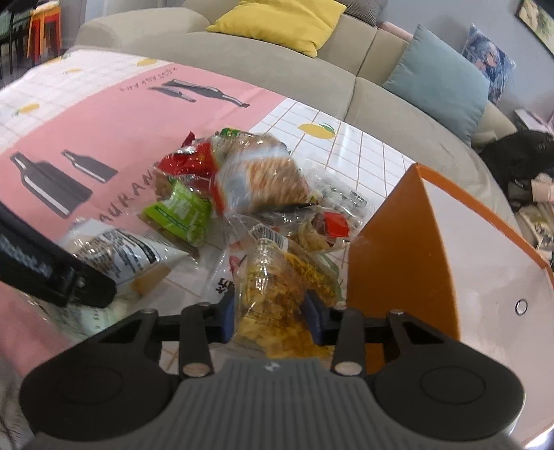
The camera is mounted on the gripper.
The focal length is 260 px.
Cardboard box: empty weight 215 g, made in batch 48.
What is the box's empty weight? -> 215 g
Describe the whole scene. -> A table with a pink and white patterned covering holds a pile of shiny, crumpled packets, with a black gripper reaching in among them. An open cardboard box with a pale interior stands on the right. Behind the table is a light-coloured sofa with several cushions, and a leafy plant is at the right edge.
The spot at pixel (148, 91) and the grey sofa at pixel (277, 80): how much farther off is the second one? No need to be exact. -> The difference in camera distance, the grey sofa at pixel (277, 80) minus the spot at pixel (148, 91), is 0.18 m.
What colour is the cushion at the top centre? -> Yellow
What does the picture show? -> A black gripper is over a pile of snack packets and wrappers on a table, next to an open cardboard box.
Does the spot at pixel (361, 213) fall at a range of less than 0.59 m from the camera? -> yep
